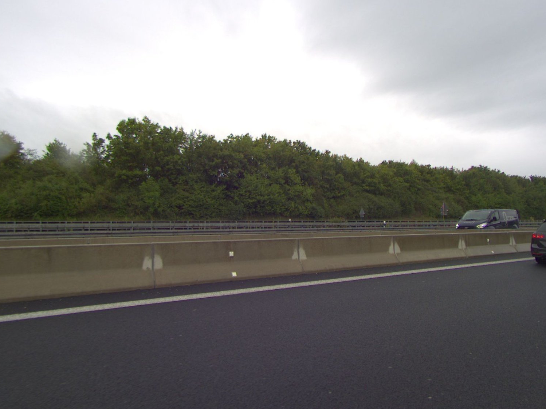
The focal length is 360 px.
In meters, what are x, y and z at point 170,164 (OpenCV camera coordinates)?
(-13.62, -5.07, 46.72)

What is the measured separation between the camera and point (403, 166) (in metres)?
77.2

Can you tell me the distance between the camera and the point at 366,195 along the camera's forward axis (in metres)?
64.7

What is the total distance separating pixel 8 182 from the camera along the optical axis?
125 feet

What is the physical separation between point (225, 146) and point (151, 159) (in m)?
11.0

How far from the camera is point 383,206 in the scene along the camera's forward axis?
216 feet

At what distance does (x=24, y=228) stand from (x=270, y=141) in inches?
1852

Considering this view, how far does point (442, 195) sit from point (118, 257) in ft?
275

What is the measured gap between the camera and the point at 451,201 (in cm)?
8101

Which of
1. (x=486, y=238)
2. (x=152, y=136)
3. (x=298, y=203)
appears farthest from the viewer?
(x=298, y=203)

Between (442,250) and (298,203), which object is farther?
(298,203)

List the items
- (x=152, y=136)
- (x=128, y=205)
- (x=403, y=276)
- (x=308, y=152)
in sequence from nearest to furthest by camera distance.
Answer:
(x=403, y=276)
(x=128, y=205)
(x=152, y=136)
(x=308, y=152)

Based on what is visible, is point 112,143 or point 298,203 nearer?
point 112,143

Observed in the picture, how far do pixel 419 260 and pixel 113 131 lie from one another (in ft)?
151

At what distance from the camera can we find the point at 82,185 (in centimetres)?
4165

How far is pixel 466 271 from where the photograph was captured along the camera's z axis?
29.8 ft

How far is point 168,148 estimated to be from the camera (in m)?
48.2

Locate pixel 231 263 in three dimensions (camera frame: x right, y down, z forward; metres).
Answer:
(-0.89, 1.20, 7.54)

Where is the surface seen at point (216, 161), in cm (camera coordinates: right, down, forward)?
(-848, -615, 5289)

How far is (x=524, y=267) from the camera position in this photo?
1017 cm

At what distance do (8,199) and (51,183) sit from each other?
188 inches

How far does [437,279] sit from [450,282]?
0.25 meters
